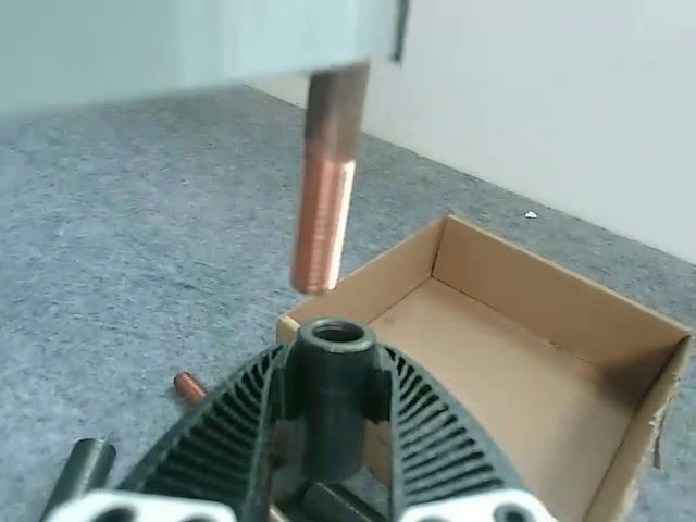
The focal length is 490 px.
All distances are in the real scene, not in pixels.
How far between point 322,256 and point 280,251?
28.6cm

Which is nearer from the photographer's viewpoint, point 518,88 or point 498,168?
point 518,88

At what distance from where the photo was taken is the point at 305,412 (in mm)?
117

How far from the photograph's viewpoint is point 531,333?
0.321 m

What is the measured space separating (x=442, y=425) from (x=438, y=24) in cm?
44.7

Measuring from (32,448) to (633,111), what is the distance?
45.3 cm

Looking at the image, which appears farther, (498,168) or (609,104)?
(498,168)

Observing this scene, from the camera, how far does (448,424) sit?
94 mm

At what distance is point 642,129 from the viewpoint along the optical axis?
0.393m

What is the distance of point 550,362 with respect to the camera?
30.1 cm

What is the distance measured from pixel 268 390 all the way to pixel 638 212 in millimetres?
413

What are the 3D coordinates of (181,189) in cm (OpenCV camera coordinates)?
(-15.5, -6.2, 42.6)

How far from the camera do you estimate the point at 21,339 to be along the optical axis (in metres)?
0.274

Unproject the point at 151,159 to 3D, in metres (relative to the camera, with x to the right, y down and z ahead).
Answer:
(-0.198, -0.097, 0.466)

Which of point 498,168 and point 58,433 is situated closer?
point 58,433

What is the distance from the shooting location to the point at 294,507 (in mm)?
211

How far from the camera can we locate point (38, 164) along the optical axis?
1.426 ft
